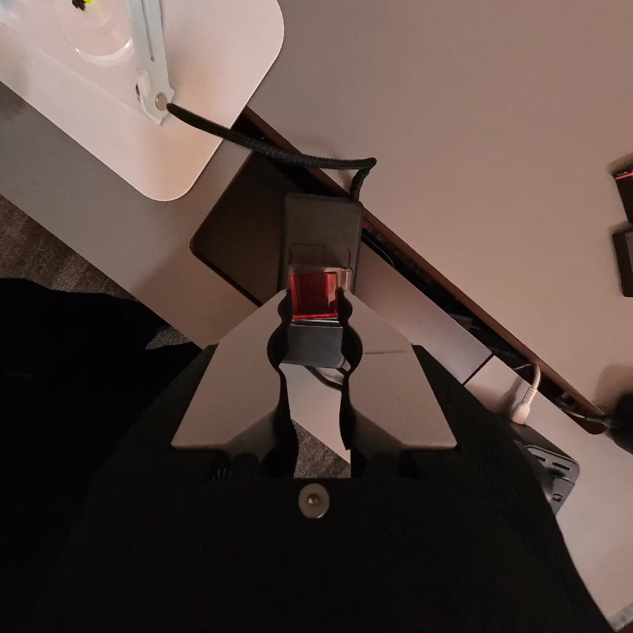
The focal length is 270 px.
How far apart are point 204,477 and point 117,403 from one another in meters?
0.26

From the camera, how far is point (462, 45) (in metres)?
0.19

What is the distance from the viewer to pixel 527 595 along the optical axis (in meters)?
0.04

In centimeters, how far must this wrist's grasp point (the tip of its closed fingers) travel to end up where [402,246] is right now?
10.4

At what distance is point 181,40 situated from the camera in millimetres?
192

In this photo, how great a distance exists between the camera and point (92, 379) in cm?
25.2

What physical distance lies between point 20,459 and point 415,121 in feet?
1.20

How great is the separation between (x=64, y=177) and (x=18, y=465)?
0.22 metres

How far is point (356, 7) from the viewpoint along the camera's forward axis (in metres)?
0.19

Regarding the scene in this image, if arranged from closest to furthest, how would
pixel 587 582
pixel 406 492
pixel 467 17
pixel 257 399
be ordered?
1. pixel 406 492
2. pixel 257 399
3. pixel 467 17
4. pixel 587 582

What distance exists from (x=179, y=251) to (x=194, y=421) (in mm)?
191

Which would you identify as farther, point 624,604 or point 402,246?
point 624,604

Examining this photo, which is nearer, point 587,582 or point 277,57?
point 277,57

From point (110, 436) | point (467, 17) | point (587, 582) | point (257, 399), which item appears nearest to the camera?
point (257, 399)

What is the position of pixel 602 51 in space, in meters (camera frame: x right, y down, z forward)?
(0.198, -0.184, 0.184)

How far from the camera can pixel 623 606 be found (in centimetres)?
25.3

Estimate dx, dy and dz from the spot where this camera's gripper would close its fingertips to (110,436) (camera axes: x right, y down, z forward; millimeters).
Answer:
(-175, 116, 73)

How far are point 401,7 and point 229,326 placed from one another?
0.27 metres

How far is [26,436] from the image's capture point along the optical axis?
18.9cm

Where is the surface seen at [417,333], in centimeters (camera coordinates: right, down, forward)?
(8.5, 1.4, 22.3)

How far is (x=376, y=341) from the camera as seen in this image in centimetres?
9.7

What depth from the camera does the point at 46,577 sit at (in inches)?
6.32

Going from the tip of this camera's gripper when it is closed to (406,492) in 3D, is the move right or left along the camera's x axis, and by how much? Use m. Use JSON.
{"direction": "right", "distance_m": 0.018}

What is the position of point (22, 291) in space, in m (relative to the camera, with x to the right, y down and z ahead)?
(-0.297, -0.026, 0.269)

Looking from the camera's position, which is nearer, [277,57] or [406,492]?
[406,492]

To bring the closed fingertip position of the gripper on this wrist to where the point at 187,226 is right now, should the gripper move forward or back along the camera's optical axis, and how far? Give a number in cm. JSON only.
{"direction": "forward", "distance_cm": 6.4}

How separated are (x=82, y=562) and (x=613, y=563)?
0.42 metres
